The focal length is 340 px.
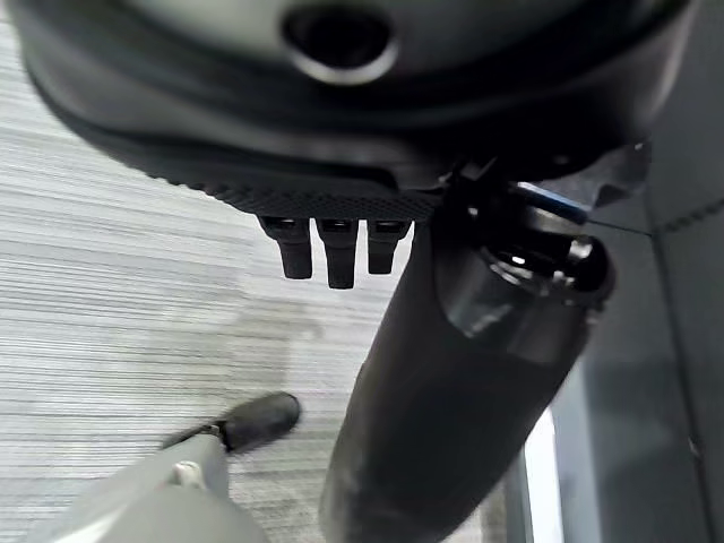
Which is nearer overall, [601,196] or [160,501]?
[601,196]

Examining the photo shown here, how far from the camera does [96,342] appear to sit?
0.497 meters

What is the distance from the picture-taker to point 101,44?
4.6cm

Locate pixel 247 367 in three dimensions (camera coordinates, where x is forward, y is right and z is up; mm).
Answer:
(543, -206, -131)

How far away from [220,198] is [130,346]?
0.552m

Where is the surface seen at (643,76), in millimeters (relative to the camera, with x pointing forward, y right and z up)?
(49, 38, 30)

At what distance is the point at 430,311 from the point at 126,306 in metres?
0.587

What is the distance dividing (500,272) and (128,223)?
0.646 m

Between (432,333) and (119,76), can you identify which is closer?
(119,76)

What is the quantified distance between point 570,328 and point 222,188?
82mm

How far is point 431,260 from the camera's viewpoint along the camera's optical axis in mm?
84

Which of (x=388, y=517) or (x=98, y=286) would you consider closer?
(x=388, y=517)

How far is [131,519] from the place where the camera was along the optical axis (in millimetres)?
177

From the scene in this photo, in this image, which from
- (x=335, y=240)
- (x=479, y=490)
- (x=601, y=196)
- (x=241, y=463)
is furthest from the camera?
(x=241, y=463)

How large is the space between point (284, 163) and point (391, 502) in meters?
0.111

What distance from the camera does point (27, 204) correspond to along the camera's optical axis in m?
0.515

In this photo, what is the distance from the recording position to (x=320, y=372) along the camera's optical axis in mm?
572

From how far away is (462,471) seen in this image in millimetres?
99

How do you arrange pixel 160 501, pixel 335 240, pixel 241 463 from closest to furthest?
pixel 335 240
pixel 160 501
pixel 241 463

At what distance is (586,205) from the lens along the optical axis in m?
0.074

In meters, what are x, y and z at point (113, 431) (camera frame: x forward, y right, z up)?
(0.478, -0.367, -0.206)

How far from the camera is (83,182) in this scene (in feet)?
1.793

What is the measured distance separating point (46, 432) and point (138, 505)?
1.360ft
